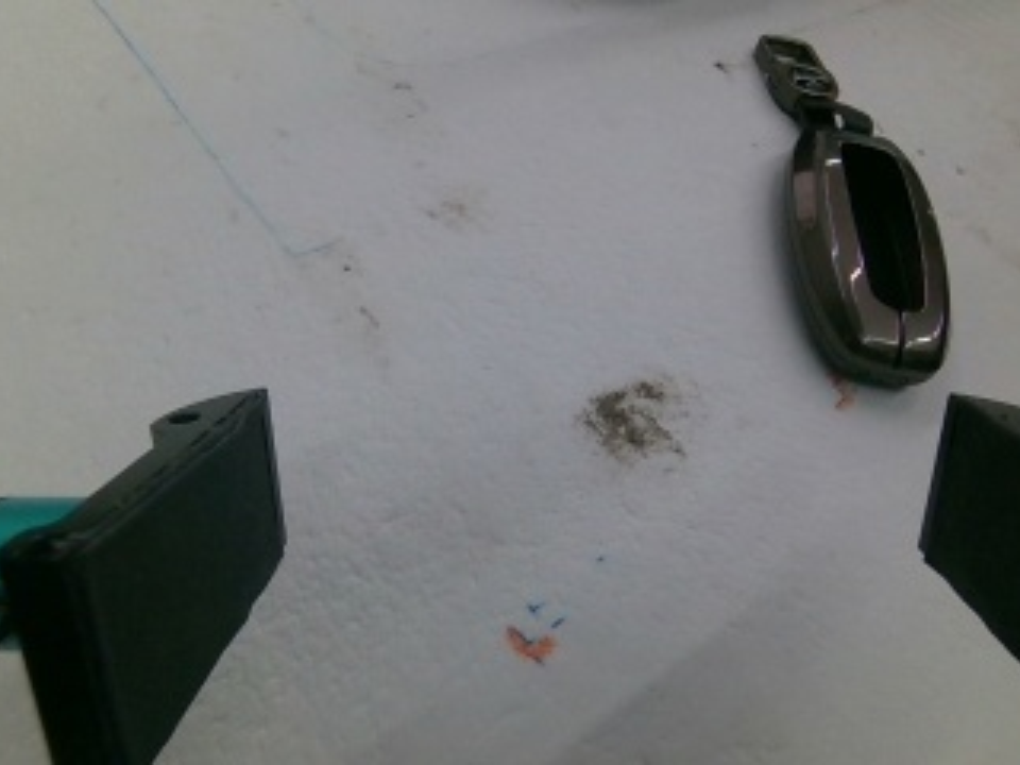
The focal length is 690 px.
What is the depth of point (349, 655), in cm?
11.9
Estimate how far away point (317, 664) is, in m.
0.118
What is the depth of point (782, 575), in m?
0.140
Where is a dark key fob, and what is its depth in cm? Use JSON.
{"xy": [871, 288], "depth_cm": 17.1}
